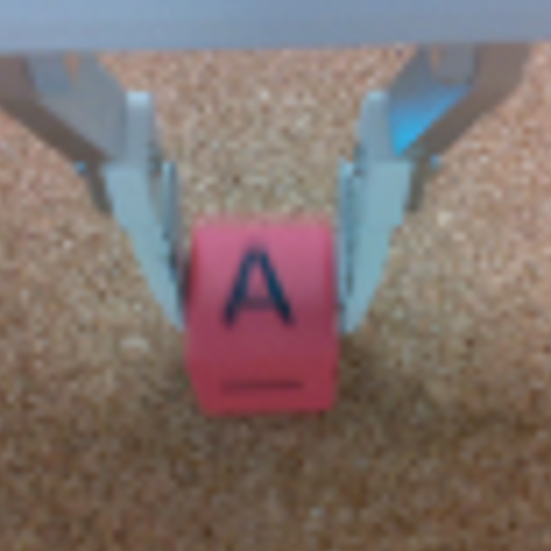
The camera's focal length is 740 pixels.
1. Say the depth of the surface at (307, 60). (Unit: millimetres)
~269 mm
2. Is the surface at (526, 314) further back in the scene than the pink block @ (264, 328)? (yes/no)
yes
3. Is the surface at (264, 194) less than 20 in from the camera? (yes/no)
yes
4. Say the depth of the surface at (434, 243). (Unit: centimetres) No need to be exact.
~22 cm
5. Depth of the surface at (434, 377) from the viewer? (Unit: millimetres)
~200 mm
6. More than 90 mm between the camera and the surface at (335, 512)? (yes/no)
yes
